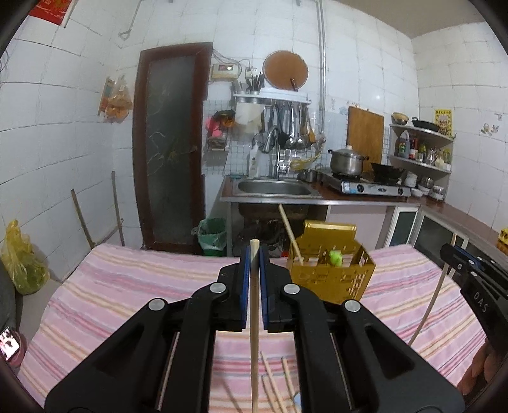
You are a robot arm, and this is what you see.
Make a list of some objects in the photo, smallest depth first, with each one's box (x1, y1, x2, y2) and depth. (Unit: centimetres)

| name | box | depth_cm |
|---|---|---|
| green object | [329, 250, 343, 267] | 27.5 |
| yellow plastic basket | [286, 220, 376, 304] | 29.4 |
| gas stove | [322, 173, 411, 197] | 114.9 |
| stainless steel pot | [328, 146, 369, 176] | 120.1 |
| metal sink | [233, 179, 322, 199] | 128.3 |
| black wok | [371, 162, 404, 181] | 129.3 |
| stainless steel pot | [297, 169, 318, 183] | 149.3 |
| green trash bin | [192, 218, 227, 256] | 150.0 |
| wooden cutting board | [347, 106, 384, 172] | 151.2 |

